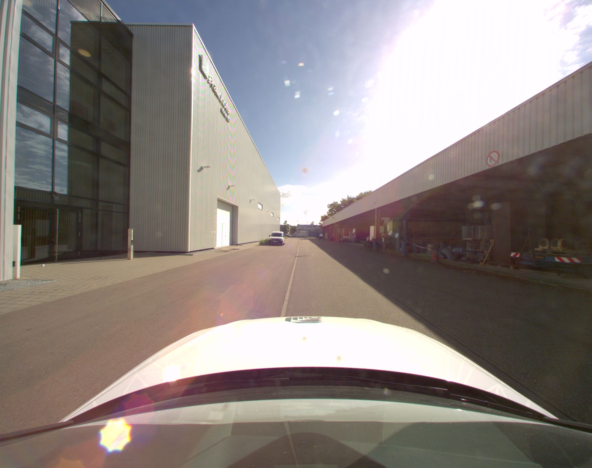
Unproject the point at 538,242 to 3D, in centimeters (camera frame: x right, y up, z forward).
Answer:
(844, -32, 783)

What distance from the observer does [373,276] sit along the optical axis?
25.5ft

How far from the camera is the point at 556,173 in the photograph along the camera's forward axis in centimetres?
1286

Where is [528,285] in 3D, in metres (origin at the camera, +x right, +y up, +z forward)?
(6.31, -1.46, 6.13)

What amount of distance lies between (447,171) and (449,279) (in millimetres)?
6333

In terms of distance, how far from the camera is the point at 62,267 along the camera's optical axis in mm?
8425

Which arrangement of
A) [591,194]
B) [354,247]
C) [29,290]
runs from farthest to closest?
[354,247], [591,194], [29,290]

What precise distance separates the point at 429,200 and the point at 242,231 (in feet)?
70.2

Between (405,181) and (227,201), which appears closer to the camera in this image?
(405,181)

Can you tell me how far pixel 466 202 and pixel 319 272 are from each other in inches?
801

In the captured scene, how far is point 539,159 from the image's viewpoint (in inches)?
443

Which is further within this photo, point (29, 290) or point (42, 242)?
point (42, 242)

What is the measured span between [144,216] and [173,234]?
2160 millimetres

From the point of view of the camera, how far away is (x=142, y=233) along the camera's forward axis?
1404cm

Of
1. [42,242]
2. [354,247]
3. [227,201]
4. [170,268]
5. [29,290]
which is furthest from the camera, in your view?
[354,247]

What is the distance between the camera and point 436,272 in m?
8.36

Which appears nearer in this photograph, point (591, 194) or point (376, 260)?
point (376, 260)

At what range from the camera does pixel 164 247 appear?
46.0 feet

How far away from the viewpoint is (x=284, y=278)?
298 inches

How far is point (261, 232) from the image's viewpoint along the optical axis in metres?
39.1

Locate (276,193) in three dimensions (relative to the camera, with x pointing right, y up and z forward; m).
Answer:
(-6.61, 10.88, 63.09)

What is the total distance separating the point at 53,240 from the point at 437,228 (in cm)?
2751

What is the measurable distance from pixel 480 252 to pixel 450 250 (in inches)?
59.7
